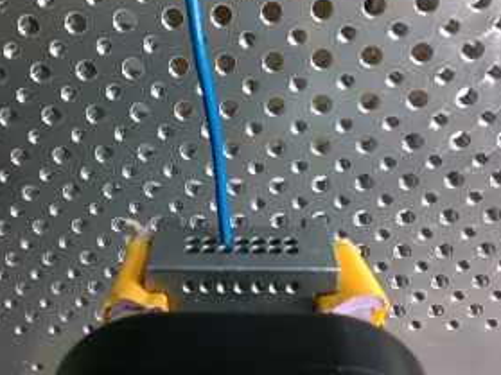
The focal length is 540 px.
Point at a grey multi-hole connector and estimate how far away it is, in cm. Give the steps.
Position in the image: (263, 273)
Edges: (148, 264), (336, 267)
Size in the image = sqrt((336 - 148)^2 + (267 - 264)^2) = 188 px
Physical size: about 4.3 cm
Depth = focal length * physical size / size in the image = 540 * 4.3 / 188 = 12.4 cm
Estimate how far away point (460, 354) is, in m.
0.302
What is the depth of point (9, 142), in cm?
25.1
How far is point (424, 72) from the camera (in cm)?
22.5
